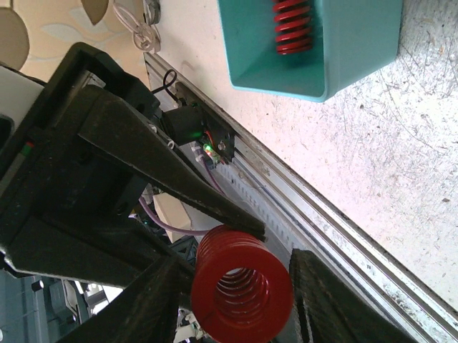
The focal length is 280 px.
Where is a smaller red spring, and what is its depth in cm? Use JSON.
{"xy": [293, 18], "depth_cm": 21.6}
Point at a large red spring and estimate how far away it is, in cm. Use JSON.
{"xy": [242, 289], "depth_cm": 10.7}
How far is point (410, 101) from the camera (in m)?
0.183
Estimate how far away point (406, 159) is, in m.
0.200
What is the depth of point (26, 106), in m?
0.122
